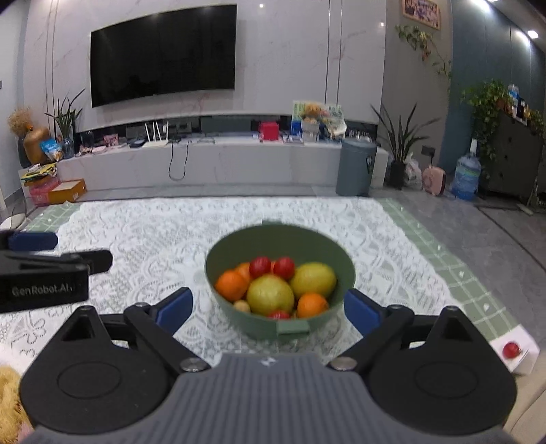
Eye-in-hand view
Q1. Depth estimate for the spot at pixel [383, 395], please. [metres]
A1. Approximately 0.043 m.

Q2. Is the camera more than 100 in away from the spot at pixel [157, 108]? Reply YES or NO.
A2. NO.

